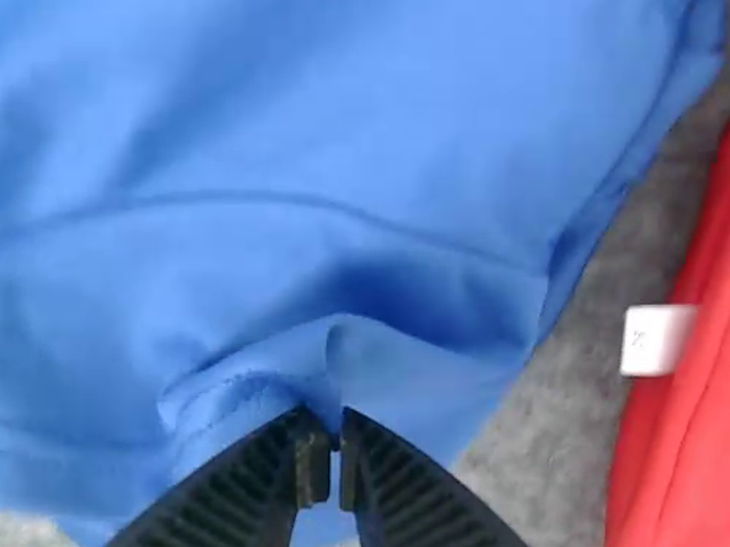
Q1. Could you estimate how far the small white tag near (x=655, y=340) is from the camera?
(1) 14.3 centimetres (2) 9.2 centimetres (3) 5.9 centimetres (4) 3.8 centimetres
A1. (1)

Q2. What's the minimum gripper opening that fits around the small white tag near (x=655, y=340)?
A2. 1.4 centimetres

